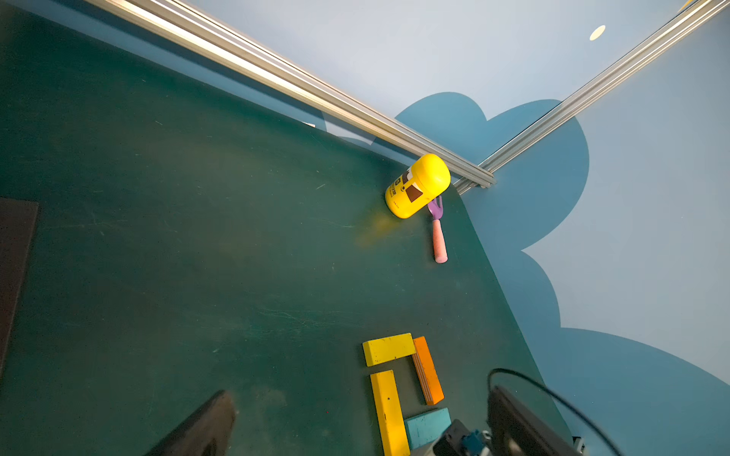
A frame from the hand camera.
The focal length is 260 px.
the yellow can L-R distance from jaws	10.9 cm to the right
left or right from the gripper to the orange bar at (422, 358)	right
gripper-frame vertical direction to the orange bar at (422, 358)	down
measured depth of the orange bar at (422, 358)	37.3 cm
